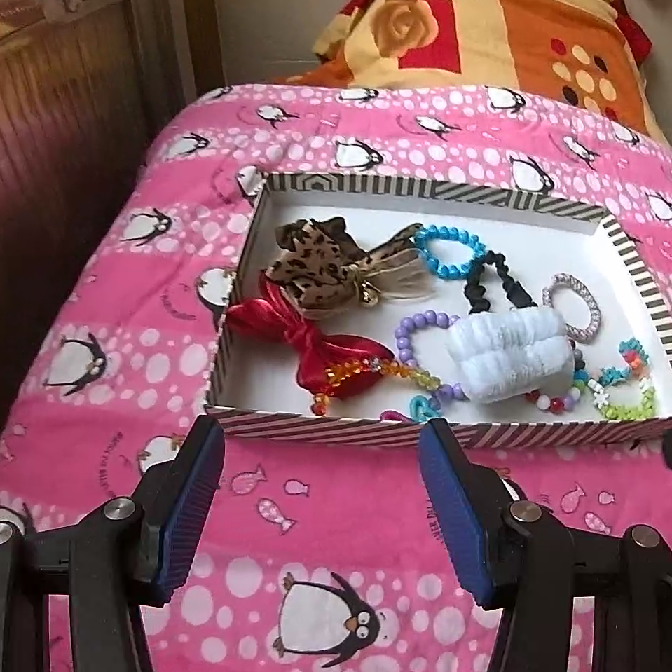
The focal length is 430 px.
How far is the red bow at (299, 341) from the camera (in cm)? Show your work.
Actual size: about 9.7 cm
Opposite edges: (238, 304), (373, 385)
Size in pixels = sqrt((373 - 238)^2 + (385 - 304)^2) = 157 px
Depth = focal length * actual size / size in pixels = 430 * 9.7 / 157 = 26.6 cm
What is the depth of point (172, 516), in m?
0.08
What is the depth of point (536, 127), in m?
0.45
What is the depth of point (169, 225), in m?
0.35
